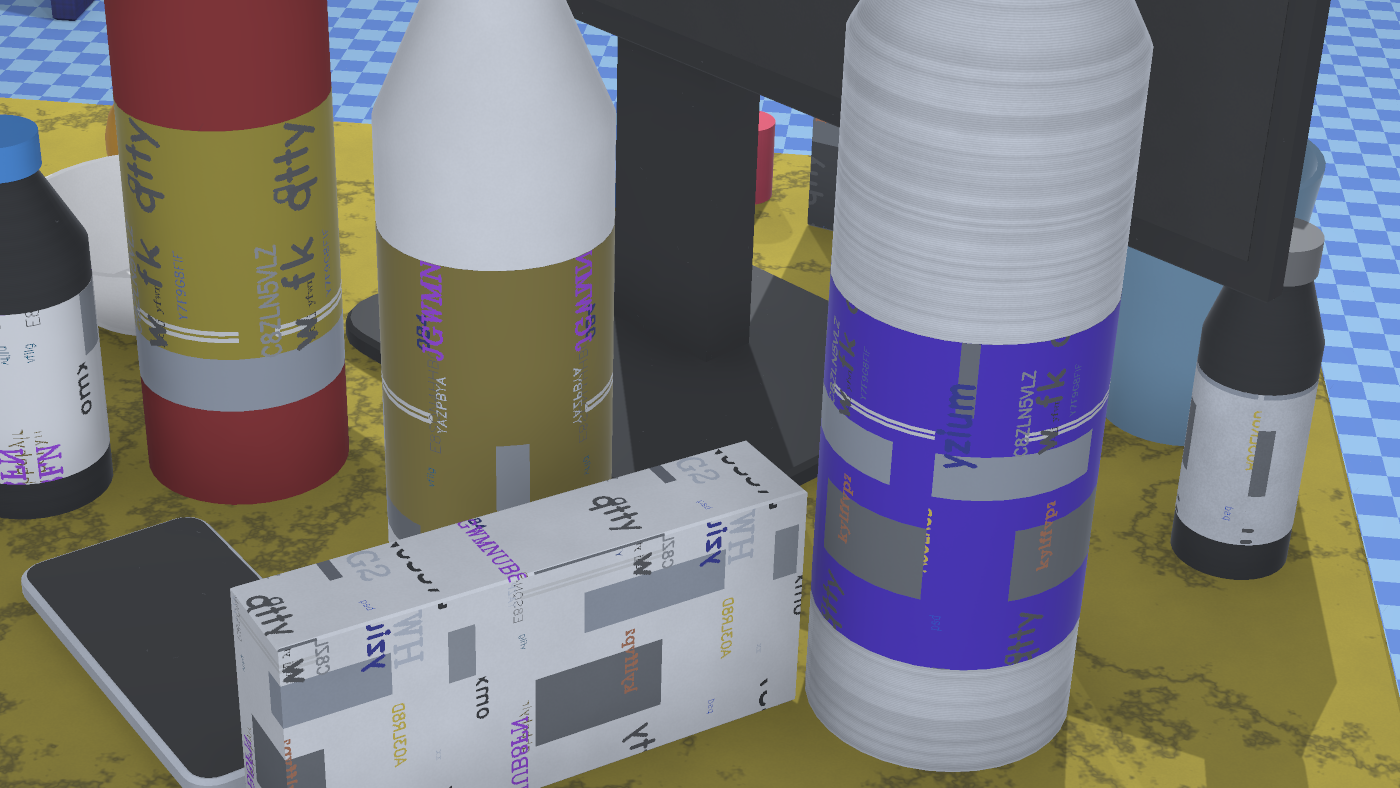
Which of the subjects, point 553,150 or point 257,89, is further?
point 257,89

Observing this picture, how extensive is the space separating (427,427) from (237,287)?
0.121m

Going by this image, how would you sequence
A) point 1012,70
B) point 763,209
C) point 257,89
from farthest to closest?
point 763,209
point 257,89
point 1012,70

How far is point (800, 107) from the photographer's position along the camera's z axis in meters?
0.878

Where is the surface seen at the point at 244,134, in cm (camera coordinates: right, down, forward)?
(-15.6, -8.9, 82.4)

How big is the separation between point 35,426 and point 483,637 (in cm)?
23.7

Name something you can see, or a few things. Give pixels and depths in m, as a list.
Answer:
- bottle (1251, 422): 0.839 m
- box (529, 635): 0.725 m

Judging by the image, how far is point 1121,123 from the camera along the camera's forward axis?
67.6 centimetres

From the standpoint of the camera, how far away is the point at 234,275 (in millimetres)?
849

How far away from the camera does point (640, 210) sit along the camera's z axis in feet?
3.211

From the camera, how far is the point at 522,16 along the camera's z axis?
2.350ft

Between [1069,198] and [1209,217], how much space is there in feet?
0.335

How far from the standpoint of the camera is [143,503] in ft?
2.935

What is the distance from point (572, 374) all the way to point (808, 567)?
0.148 m

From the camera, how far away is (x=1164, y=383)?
0.938 meters

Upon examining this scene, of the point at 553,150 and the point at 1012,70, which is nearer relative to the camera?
the point at 1012,70

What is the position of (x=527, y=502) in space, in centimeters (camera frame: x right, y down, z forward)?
(-5.6, 3.5, 78.0)

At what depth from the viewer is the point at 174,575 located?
83.9cm
